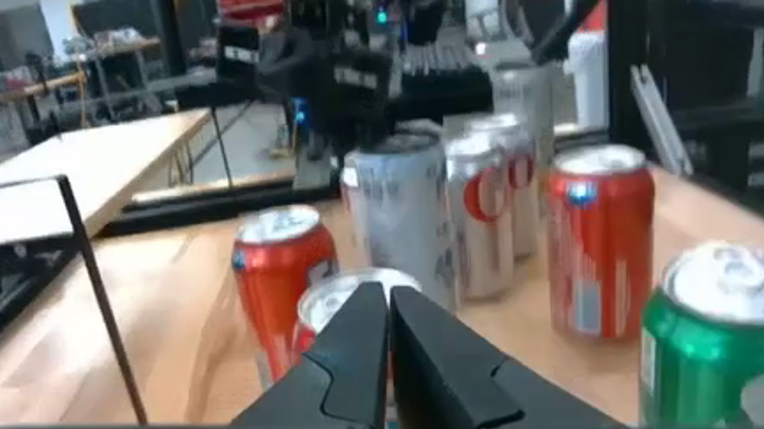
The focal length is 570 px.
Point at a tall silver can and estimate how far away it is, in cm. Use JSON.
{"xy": [480, 205], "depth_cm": 43.1}
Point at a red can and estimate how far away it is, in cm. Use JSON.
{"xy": [602, 186], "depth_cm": 34.6}
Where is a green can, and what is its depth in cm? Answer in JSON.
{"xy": [743, 338], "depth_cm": 19.2}
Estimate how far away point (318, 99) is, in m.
0.564
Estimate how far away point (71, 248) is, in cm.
33.0
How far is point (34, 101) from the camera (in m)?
4.716
